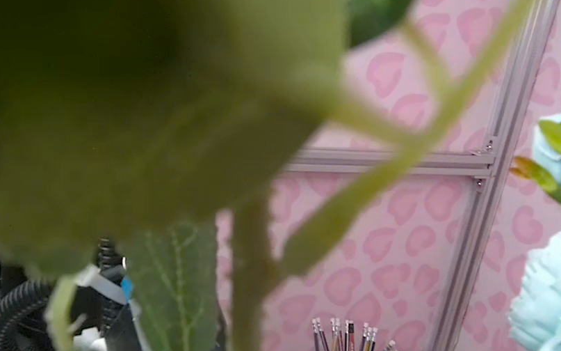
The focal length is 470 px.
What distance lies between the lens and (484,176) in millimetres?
820

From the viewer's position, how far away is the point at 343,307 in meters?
0.842

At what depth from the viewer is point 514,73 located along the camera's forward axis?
0.790 metres

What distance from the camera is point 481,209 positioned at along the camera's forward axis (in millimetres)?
837

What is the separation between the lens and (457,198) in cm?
84.6

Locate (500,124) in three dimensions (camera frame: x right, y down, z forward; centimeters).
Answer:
(35.1, -7.1, 80.7)

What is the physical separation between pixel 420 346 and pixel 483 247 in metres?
0.222

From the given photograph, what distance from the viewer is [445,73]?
30.21 inches

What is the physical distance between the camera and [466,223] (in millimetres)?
857

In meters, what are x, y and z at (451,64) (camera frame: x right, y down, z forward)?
(0.258, -0.153, 0.770)

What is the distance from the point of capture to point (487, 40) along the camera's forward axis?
2.550ft

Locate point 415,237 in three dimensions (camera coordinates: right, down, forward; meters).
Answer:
(0.234, 0.107, 0.845)

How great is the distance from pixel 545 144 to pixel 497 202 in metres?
0.741

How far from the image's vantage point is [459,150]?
815mm
